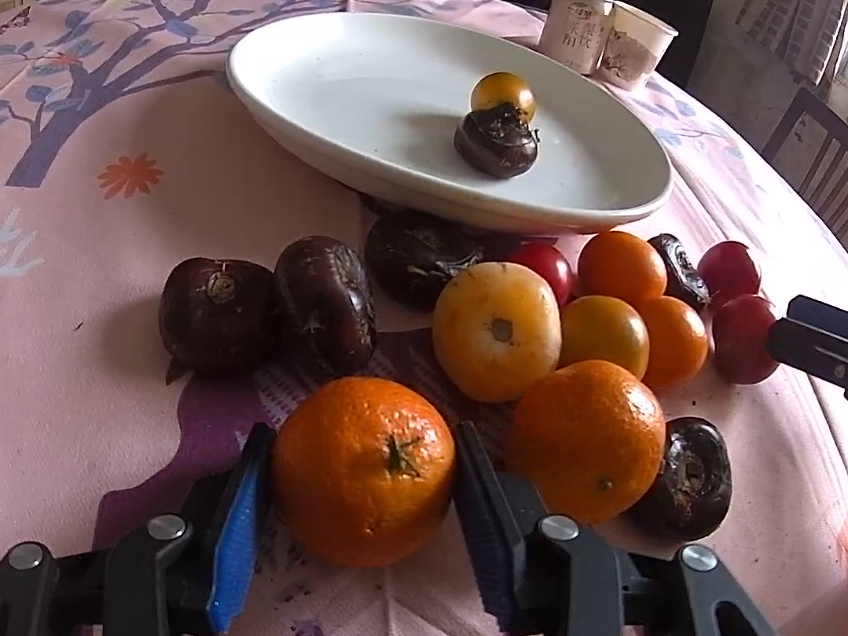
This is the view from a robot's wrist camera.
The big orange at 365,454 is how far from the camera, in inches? around 4 in
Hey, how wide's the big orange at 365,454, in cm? around 4 cm
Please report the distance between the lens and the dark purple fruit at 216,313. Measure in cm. around 14 cm
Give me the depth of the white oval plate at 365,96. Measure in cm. around 27 cm
